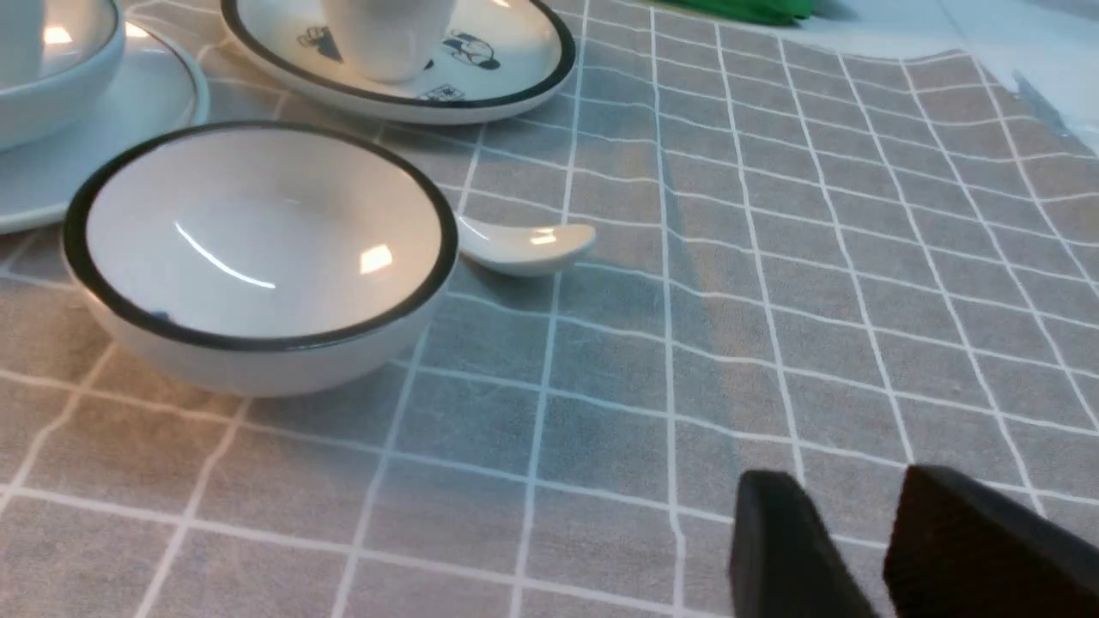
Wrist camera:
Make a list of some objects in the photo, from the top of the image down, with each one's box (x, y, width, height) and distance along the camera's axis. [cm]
1. white plate: [222, 0, 353, 124]; 45.3 cm
2. white bowl: [0, 0, 125, 151]; 31.0 cm
3. white plate: [0, 23, 209, 210]; 35.3 cm
4. white bowl: [63, 122, 395, 275]; 27.6 cm
5. white ceramic spoon: [458, 217, 139, 60]; 32.7 cm

